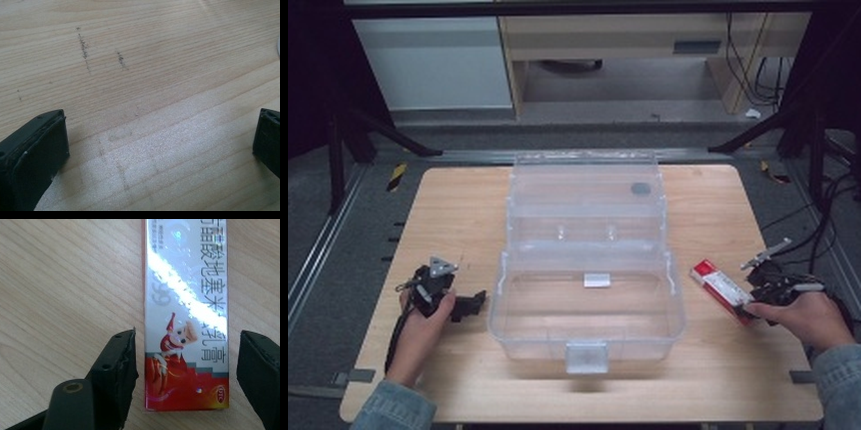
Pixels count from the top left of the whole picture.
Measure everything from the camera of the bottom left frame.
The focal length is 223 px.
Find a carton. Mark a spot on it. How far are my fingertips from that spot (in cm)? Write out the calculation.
Where the fingertips would meet: at (185, 345), depth ≈ 11.2 cm
Carton: at (187, 312), depth ≈ 9.1 cm
Ahead = object depth - fingertip depth = 9.1 - 11.2 = -2.1 cm
Right of the fingertips ≈ -0.1 cm
Down from the fingertips ≈ -1.5 cm
Distance = √(ahead² + right² + down²) = √((-2.1)² + (-0.1)² + (-1.5)²) = 2.6 cm
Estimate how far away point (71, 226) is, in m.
0.130
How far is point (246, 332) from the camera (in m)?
0.094
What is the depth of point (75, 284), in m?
0.129
